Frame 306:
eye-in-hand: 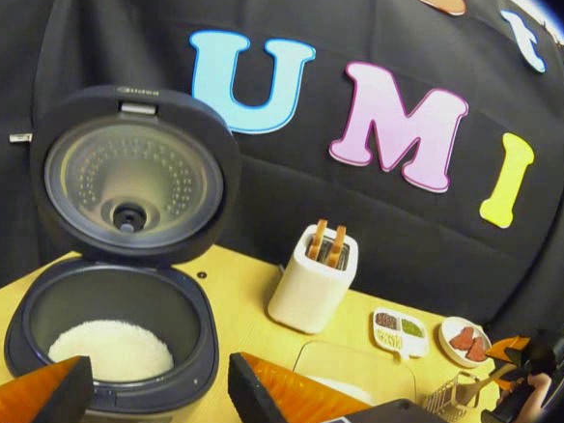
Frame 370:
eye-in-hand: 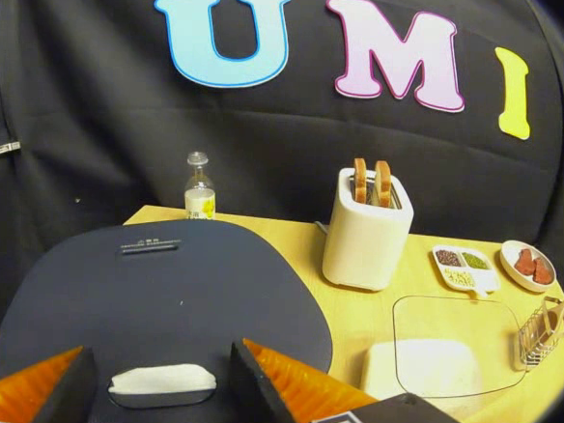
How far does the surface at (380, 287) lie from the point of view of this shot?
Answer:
51.3 cm from the camera.
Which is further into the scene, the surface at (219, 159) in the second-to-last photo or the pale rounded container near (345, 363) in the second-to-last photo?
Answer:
Looks like the pale rounded container near (345, 363) in the second-to-last photo.
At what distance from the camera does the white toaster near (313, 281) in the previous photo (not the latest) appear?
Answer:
Approximately 53.0 cm.
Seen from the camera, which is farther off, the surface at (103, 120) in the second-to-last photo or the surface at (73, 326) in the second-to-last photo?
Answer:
The surface at (73, 326) in the second-to-last photo is further away.
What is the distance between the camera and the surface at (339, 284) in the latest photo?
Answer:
It's 53.2 cm away.
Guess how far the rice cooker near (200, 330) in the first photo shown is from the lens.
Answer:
Approximately 30.5 cm.
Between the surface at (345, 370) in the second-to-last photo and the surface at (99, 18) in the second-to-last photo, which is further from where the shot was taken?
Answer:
The surface at (99, 18) in the second-to-last photo, by depth.
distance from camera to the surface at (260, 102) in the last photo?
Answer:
Somewhere near 66.0 cm.
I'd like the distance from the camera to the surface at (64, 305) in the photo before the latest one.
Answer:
Approximately 29.1 cm.
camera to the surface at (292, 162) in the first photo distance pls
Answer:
Somewhere near 77.1 cm.
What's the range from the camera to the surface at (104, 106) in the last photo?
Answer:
Somewhere near 61.8 cm.
